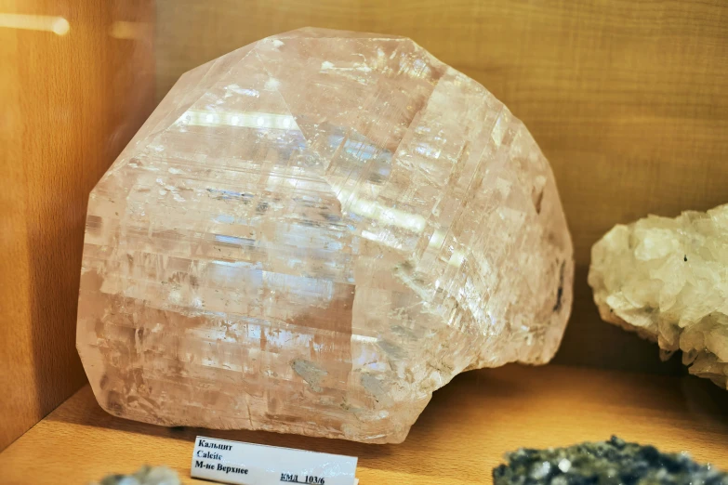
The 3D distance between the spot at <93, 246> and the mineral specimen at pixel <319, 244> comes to 12.2 cm.
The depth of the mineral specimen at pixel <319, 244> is 50.2 cm.
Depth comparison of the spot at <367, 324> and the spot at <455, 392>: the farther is the spot at <455, 392>.
